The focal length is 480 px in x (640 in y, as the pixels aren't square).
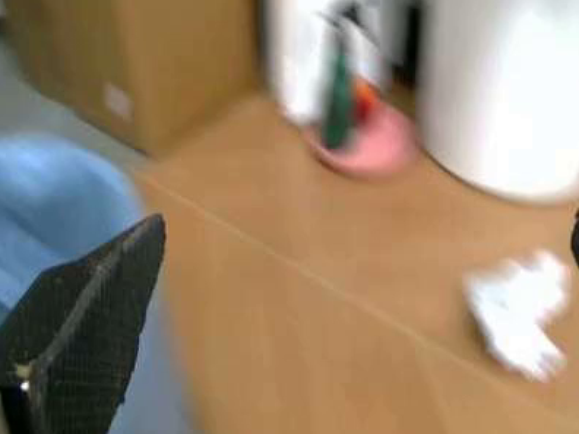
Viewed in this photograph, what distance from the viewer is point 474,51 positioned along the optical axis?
30.17 inches

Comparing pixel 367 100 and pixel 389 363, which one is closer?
pixel 389 363

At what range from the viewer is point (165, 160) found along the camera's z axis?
0.956 m

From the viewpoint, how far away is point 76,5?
35.72 inches

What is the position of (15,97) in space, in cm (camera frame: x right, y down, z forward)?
(-65.8, -21.6, 116.2)

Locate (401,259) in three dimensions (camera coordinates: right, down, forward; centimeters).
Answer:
(18.0, 5.1, 74.1)

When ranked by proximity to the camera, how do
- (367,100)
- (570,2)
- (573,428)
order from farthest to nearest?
1. (367,100)
2. (570,2)
3. (573,428)

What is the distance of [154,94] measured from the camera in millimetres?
928

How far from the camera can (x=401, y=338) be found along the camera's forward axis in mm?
640

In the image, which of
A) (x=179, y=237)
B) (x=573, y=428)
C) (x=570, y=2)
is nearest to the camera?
(x=573, y=428)

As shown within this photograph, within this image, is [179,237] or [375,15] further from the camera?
[375,15]

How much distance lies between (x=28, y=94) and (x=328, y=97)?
29.72 inches

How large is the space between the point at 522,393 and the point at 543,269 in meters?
0.140

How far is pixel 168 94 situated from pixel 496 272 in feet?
2.170

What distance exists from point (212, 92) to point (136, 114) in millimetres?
186

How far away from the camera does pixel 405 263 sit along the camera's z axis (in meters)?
0.734

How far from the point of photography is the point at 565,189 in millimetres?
821

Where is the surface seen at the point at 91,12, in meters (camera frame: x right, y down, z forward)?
(-0.366, -0.285, 0.891)

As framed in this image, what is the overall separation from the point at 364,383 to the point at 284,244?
0.794ft

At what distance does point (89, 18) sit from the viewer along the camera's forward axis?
89.9 centimetres

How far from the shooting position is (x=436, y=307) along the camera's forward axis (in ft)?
2.203

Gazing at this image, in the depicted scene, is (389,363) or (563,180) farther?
(563,180)

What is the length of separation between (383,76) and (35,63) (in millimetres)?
819
